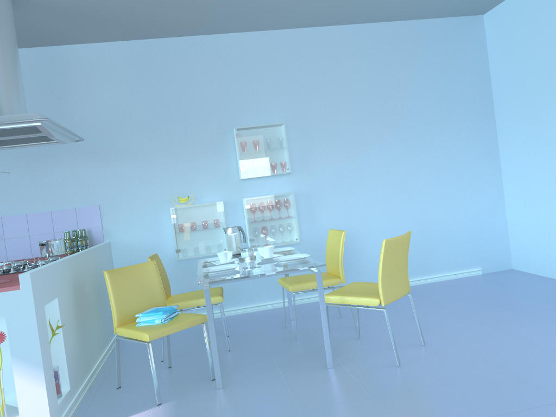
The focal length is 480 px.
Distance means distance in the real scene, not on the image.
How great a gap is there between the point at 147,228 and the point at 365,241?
6.52 ft

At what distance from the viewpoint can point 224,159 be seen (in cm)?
430

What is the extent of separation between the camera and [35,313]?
2208 millimetres

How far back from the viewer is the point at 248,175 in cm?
417

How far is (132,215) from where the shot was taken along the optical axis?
13.7ft

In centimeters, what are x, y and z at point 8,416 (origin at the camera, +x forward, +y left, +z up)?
(229, 128, -99)

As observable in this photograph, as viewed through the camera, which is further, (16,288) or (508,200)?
(508,200)

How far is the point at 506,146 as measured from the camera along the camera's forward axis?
459 cm

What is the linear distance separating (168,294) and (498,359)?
2185 millimetres

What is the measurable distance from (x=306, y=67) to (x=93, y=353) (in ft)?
9.72

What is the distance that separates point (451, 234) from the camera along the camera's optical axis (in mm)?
4643

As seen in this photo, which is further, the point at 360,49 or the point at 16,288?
the point at 360,49

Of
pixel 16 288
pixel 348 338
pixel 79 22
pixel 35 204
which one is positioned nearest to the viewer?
pixel 16 288

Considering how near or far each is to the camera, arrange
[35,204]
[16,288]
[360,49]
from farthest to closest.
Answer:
[360,49], [35,204], [16,288]

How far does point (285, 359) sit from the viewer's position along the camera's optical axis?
2966 millimetres

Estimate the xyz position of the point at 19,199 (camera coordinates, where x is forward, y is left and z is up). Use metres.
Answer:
(4.03, 2.16, 0.07)

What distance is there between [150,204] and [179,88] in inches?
41.6

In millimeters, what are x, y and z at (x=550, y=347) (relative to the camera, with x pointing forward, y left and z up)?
(2620, -1484, -758)

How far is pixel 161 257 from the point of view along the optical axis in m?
4.22

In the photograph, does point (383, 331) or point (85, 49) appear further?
point (85, 49)

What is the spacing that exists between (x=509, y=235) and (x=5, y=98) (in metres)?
4.44

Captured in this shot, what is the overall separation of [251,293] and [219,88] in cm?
186

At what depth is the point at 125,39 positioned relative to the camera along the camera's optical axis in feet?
13.5
